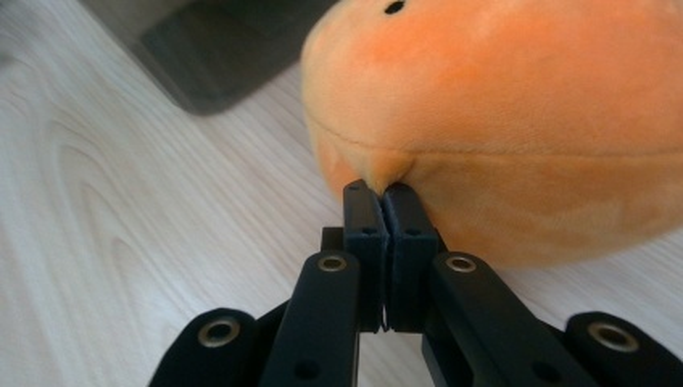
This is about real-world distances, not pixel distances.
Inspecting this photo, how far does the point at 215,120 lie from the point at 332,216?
0.102m

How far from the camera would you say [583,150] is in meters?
0.113

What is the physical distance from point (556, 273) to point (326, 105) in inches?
4.73

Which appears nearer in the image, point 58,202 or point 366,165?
point 366,165

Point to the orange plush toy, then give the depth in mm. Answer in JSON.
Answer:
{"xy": [516, 121], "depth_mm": 115}

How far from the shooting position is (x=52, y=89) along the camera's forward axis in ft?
0.828

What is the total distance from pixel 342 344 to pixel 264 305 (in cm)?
11.5

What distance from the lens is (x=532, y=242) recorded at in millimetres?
122

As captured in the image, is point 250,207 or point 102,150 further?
point 102,150

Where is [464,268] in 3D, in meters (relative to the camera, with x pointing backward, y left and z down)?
(-0.075, -0.026, 0.016)

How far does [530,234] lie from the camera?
12.1 cm

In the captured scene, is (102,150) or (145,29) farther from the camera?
(145,29)

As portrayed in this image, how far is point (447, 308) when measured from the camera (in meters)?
0.066

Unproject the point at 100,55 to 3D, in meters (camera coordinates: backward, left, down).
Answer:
(-0.264, 0.183, -0.104)

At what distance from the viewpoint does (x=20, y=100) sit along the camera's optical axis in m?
0.251

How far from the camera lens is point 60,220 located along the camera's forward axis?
19.6 centimetres

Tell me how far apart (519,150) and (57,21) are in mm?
372

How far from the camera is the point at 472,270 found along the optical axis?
7.2 centimetres
